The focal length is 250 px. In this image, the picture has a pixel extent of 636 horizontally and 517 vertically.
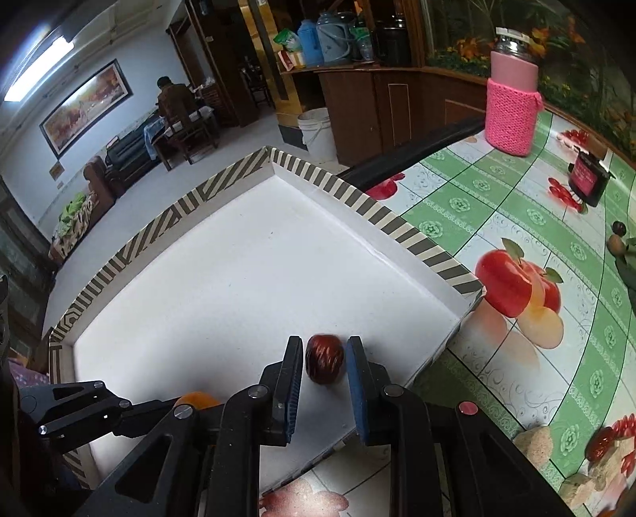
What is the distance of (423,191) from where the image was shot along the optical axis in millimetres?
210

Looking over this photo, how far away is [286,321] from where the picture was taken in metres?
0.15

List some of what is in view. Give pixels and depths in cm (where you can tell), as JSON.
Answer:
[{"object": "green fruit-print tablecloth", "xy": [497, 207], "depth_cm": 18.2}, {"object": "orange", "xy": [197, 399], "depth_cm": 11.6}, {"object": "pink knitted sleeve", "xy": [511, 115]}, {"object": "dark jar", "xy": [588, 179]}, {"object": "dark red date", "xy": [324, 360], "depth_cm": 12.2}]

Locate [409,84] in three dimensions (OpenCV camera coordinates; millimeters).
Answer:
(452, -997, 872)

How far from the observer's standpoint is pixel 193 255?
20.2 cm

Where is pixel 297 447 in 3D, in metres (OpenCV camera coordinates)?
(-0.012, 0.089, 0.111)

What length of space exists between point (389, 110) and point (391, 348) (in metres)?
1.35

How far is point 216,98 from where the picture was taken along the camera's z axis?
2540mm

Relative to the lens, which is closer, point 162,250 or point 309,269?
point 309,269

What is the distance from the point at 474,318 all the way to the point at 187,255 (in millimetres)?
239

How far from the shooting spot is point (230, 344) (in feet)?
0.49

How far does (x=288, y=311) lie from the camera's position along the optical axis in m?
0.16

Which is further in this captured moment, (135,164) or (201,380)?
(135,164)

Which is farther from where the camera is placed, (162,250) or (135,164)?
(135,164)

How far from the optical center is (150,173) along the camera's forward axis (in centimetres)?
290.8

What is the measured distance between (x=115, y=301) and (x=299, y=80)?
6.325ft

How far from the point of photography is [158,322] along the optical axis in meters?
0.17

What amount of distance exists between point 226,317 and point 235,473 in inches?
5.08
